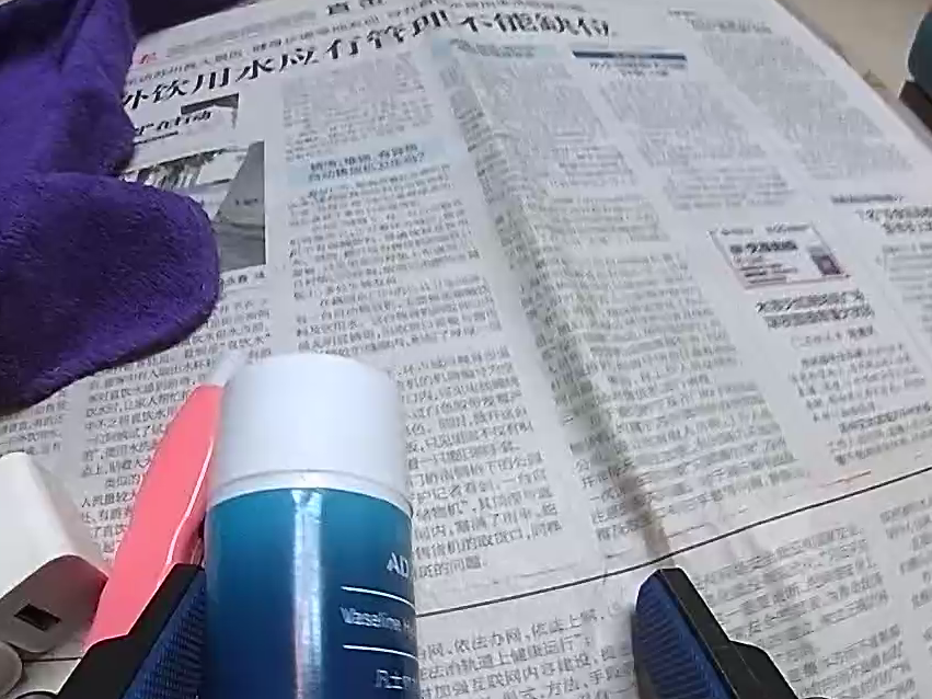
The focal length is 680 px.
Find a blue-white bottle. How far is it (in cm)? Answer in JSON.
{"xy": [308, 664], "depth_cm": 9.2}
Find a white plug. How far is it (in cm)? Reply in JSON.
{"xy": [29, 554], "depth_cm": 10.5}
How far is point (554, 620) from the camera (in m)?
0.122
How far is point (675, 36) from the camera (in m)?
0.239
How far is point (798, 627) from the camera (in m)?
0.114
